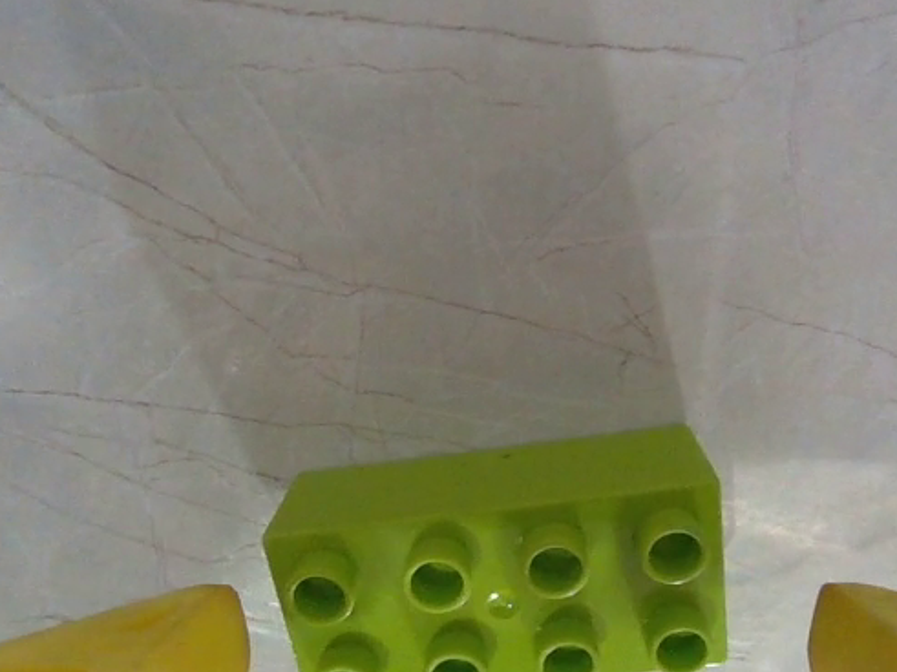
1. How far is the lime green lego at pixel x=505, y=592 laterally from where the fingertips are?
Roughly 0.3 centimetres to the left for the lime green lego at pixel x=505, y=592.
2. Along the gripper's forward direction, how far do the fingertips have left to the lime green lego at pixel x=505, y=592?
0.8 centimetres.
